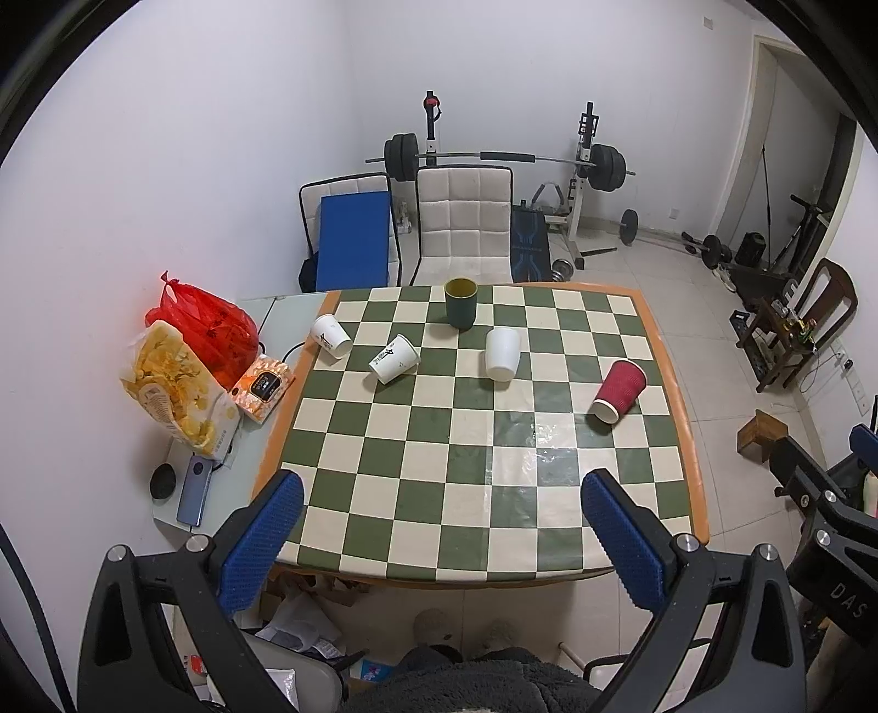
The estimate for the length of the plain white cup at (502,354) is 11.5 cm.
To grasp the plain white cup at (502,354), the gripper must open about 7.2 cm.
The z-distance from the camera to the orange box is 63.9 cm.
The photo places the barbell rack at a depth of 171.1 cm.
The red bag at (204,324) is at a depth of 60.9 cm.
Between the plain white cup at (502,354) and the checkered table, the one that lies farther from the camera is the plain white cup.
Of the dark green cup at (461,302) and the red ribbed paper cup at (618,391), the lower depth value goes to the red ribbed paper cup.
